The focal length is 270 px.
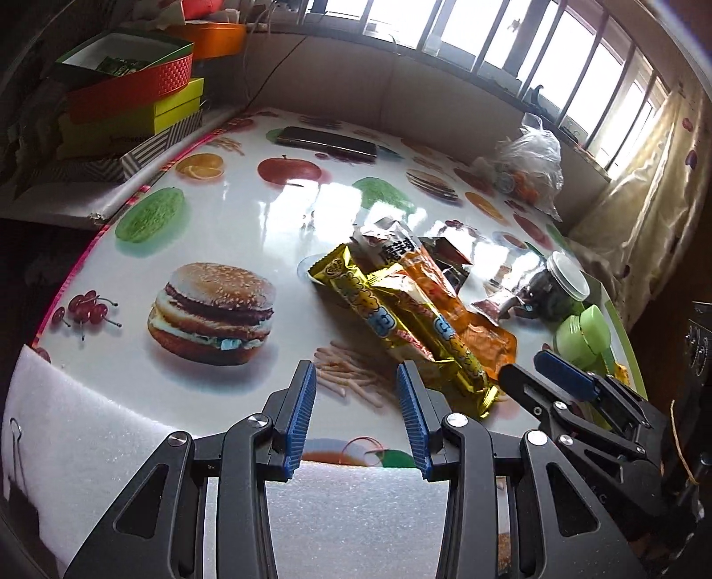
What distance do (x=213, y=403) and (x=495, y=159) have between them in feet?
1.976

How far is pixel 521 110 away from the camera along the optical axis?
1.438ft

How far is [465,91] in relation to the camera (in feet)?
1.426

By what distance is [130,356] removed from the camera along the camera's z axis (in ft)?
0.415

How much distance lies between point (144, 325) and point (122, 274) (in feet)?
0.185

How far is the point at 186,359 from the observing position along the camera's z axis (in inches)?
5.49

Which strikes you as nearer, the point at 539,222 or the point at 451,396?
the point at 451,396

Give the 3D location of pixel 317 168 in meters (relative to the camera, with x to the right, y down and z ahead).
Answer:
(-0.046, -0.165, 0.313)

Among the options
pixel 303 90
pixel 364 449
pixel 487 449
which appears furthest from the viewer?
pixel 303 90

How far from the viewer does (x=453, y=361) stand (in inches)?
6.39

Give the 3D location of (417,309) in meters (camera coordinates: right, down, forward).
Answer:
(0.041, 0.006, 0.172)

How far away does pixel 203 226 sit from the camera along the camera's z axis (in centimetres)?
20.5

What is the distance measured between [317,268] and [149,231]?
0.510ft

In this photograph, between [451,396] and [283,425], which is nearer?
[283,425]

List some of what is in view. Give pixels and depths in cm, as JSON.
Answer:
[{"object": "desk", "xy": [276, 214], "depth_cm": 23.7}]

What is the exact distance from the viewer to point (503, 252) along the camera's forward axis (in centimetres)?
31.2

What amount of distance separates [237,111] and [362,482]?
60.5 cm

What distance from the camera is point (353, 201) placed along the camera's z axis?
0.283 m
